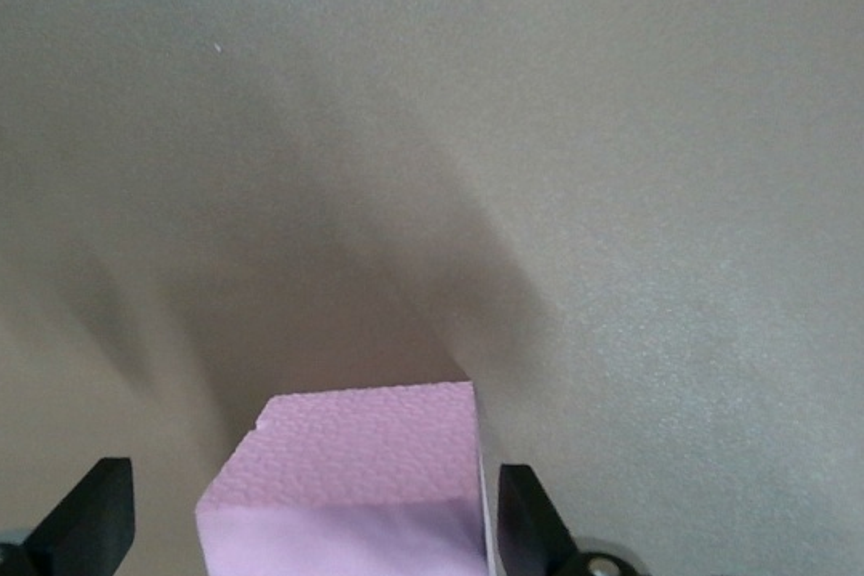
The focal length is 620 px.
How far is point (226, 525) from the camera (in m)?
0.129
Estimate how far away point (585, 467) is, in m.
0.176
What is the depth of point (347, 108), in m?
0.166
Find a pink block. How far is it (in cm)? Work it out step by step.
Location: (342, 517)
Opposite edges: (199, 530), (481, 508)
Size in pixels = sqrt((481 - 199)**2 + (530 - 508)**2) = 283 px
Physical size ~ 5.9 cm
Depth = focal length * physical size / size in pixels = 620 * 5.9 / 283 = 12.9 cm
